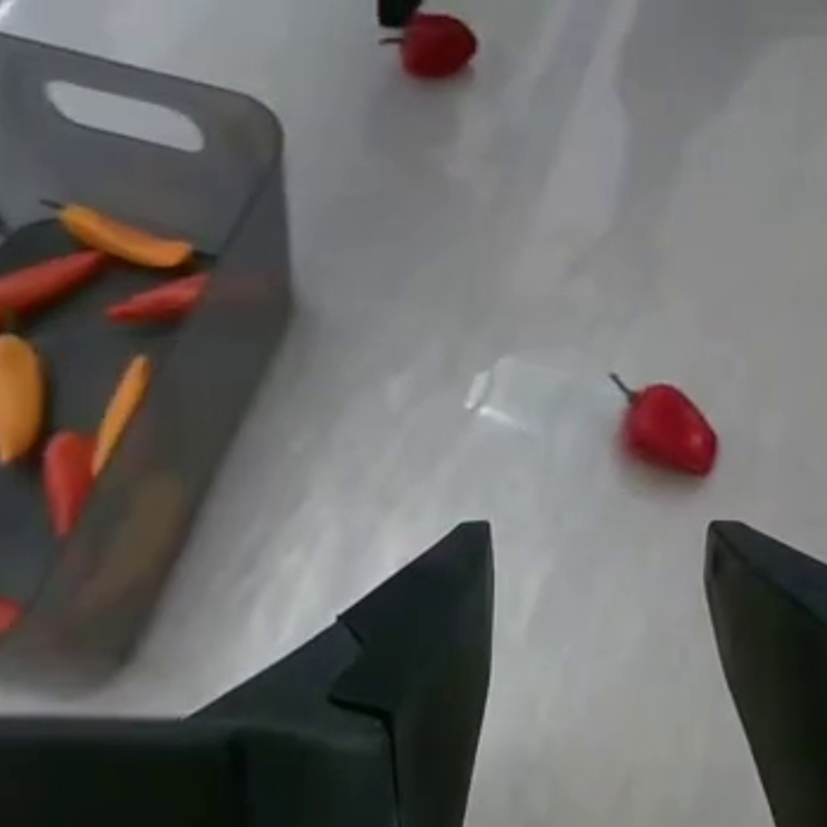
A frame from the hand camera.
Query: Suppose a sheet of paper hides the photo's right half. Would most of the red pepper at pixel (668, 431) be hidden?
Result: Yes
Query: If someone slid the red pepper at pixel (668, 431) farther out on the gripper's same side, would it move right or left as seen by the camera?
Result: Right
